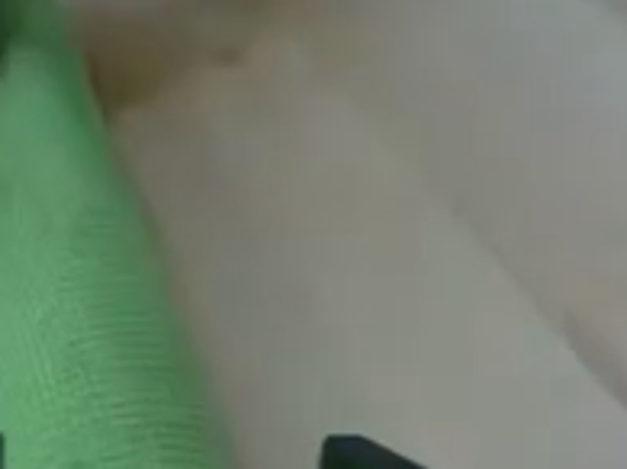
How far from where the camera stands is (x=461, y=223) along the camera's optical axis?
17.9 cm

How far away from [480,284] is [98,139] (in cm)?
6.9

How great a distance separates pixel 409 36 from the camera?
20.1 centimetres

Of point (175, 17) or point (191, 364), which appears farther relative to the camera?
point (175, 17)

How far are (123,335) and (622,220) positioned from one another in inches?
3.16

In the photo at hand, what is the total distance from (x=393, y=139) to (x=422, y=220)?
0.02 m

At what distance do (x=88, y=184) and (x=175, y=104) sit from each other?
0.03 meters

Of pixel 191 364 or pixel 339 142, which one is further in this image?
pixel 339 142

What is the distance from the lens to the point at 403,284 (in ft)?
0.57

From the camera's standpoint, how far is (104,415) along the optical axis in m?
0.15

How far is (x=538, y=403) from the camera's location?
0.533 feet

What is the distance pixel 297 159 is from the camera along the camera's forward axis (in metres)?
0.19

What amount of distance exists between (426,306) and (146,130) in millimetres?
61

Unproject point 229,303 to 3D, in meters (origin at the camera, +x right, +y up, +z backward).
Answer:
(-0.014, -0.011, -0.173)

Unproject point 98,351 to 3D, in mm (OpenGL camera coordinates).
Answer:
(-33, -18, -159)

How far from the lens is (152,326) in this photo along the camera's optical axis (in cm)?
16.4

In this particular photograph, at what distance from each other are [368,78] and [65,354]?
77 mm

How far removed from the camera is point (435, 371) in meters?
0.17

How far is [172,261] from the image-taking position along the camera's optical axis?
17.8 cm

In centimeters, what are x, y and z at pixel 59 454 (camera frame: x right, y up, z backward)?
(-3.7, -3.3, -15.0)
